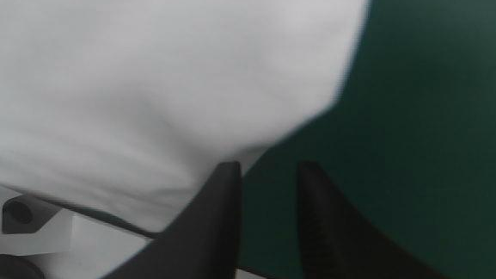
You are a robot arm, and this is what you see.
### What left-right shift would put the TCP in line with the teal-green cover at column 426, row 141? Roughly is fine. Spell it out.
Fifty-five millimetres right

